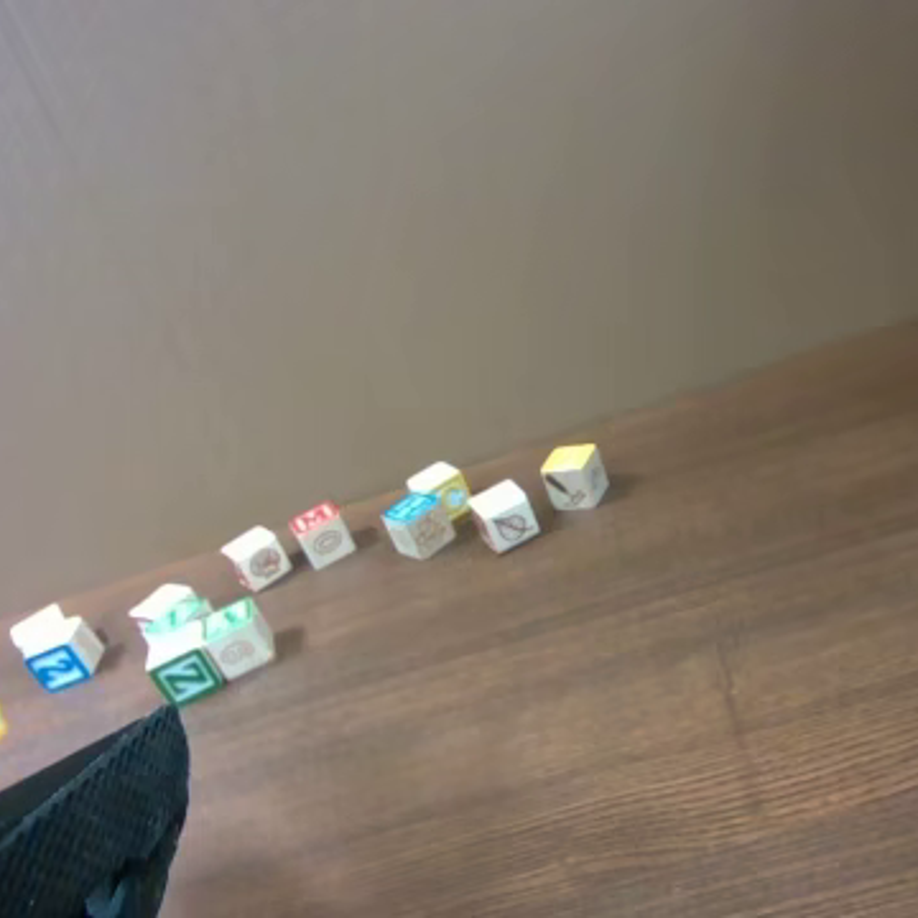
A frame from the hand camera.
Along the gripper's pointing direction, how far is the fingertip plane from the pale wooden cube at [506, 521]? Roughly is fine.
37 cm
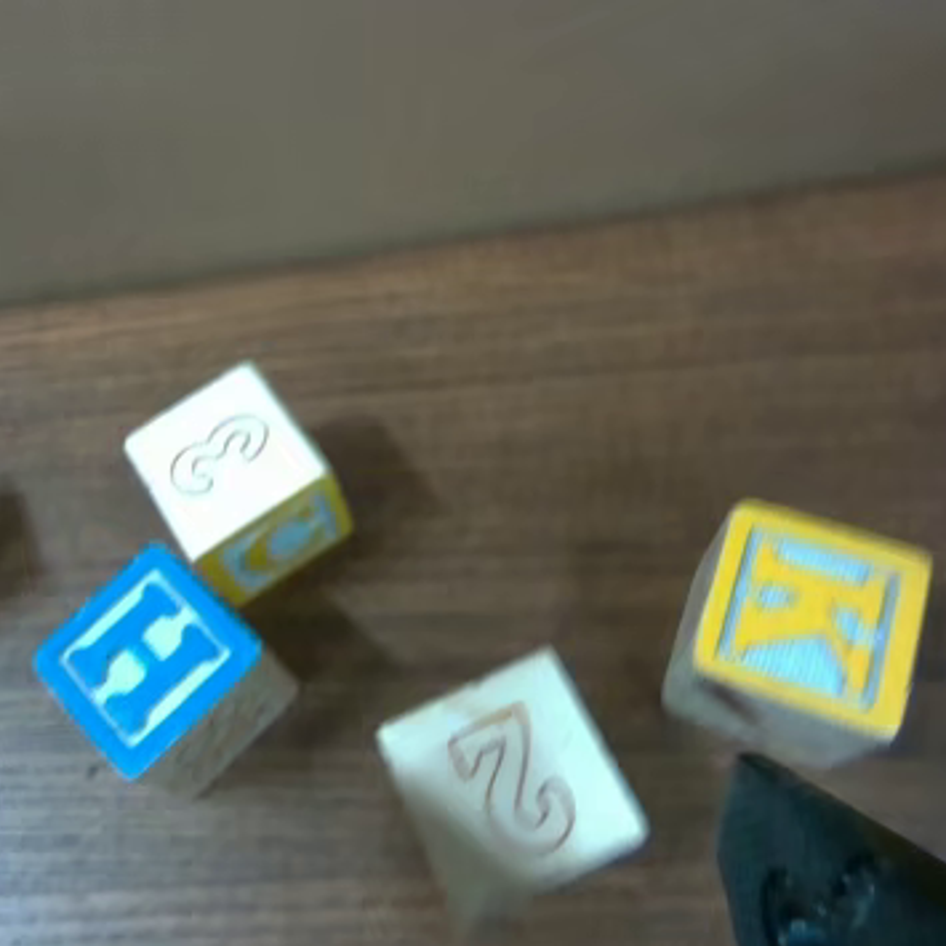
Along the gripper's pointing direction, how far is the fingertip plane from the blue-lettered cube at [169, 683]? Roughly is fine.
4 cm
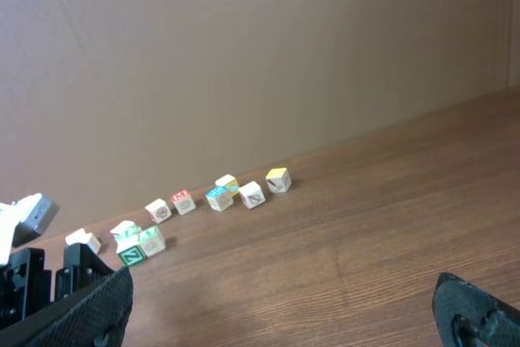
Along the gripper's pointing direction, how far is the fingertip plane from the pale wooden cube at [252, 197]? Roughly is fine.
37 cm
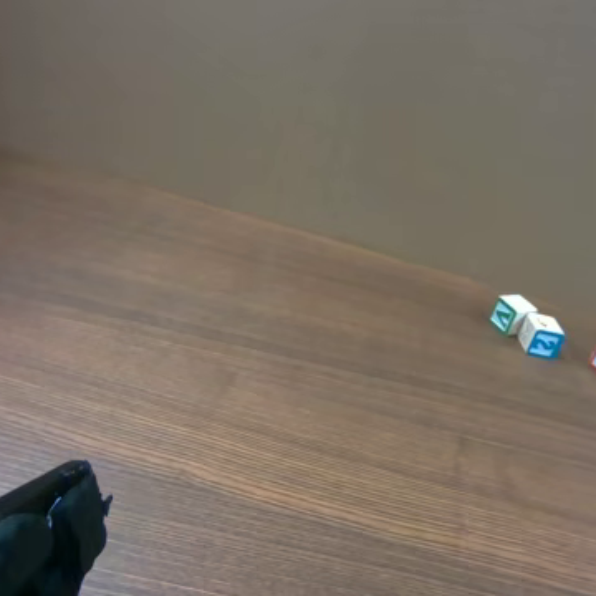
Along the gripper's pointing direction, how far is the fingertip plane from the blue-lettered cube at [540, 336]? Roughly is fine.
37 cm
